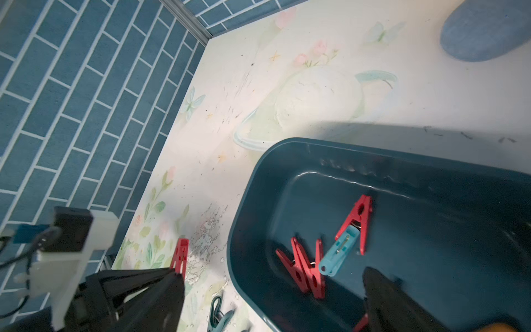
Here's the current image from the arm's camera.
> Sweeping left in the camera image, does the gripper travel toward or away from the light blue clothespin seen at (332,261)?
away from
> With col = 1 - int(2 * x / width), which index would the red clothespin seen at (356,219) get, column 0 or column 1?
column 0
